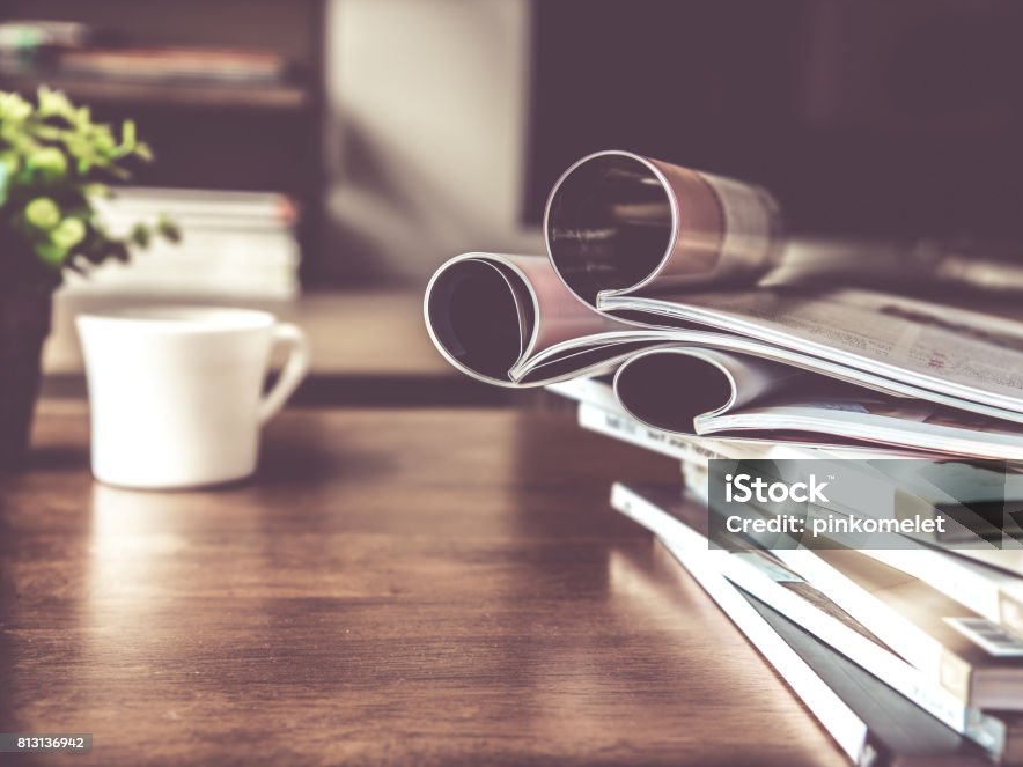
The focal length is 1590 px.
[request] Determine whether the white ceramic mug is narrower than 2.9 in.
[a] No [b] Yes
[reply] a
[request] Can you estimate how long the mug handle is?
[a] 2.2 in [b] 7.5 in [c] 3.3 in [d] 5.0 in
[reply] a
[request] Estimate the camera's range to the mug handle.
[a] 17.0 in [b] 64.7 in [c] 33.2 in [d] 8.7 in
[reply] c
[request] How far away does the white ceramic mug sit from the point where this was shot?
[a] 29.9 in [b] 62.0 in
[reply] a
